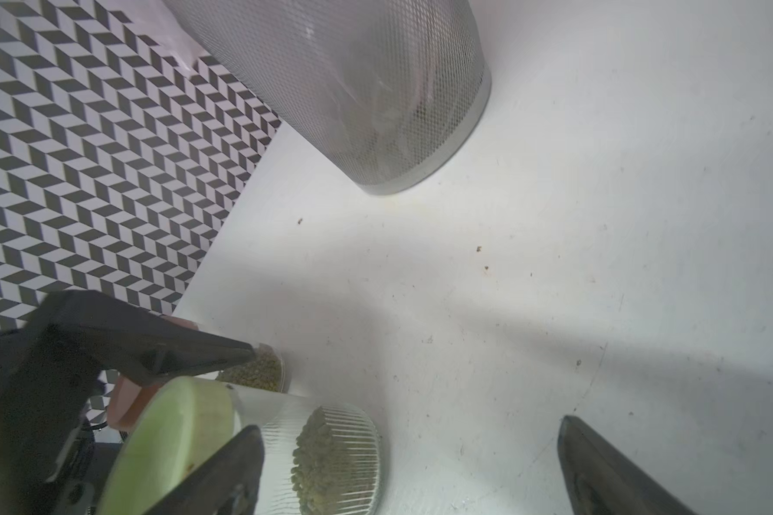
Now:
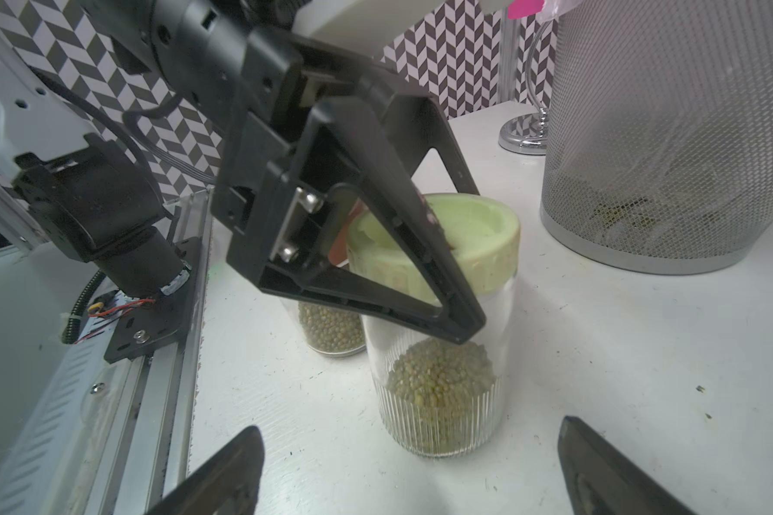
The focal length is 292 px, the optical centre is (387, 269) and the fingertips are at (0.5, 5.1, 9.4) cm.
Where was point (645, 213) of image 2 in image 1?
[383, 142]
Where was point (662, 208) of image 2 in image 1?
[388, 131]
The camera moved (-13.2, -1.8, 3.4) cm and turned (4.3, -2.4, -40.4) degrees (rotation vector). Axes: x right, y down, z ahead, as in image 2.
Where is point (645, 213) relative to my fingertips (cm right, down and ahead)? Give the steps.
Same point in image 1: (383, 142)
Lens distortion: small
With the camera's turn undone = (383, 142) rotated by (-4.3, 2.4, 40.4) degrees = (468, 196)
Parallax in x = 468 - 645 = -177 px
Pixels from centre = 468 - 387 = 81 px
Depth = (focal length · move right - pixels from centre · move ahead) / parallax = (292 · (-13.2) - 81 · 3.4) / (-177) = (-3854.4 - 275.4) / (-177) = -4129.8 / (-177) = 23.3 cm
Right of the camera ≈ 20.6 cm
Down from the camera ≈ -4.3 cm
Offset = (right, down, depth) - fingertips = (20.6, -4.3, 23.3) - (0.5, 5.1, 9.4) = (20.1, -9.4, 13.9) cm
Is that point where the fingertips would close? no
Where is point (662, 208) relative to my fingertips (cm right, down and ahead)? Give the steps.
Same point in image 1: (388, 131)
Lens distortion: small
With the camera's turn undone = (388, 131) rotated by (-4.3, 2.4, 40.4) degrees = (479, 191)
Parallax in x = 479 - 662 = -183 px
Pixels from centre = 479 - 387 = 92 px
Depth = (focal length · move right - pixels from centre · move ahead) / parallax = (292 · (-13.2) - 92 · 3.4) / (-183) = (-3854.4 - 312.8) / (-183) = -4167.2 / (-183) = 22.8 cm
Right of the camera ≈ 21.5 cm
Down from the camera ≈ -4.5 cm
Offset = (right, down, depth) - fingertips = (21.5, -4.5, 22.8) - (0.5, 5.1, 9.4) = (21.0, -9.6, 13.4) cm
Is that point where the fingertips would close? no
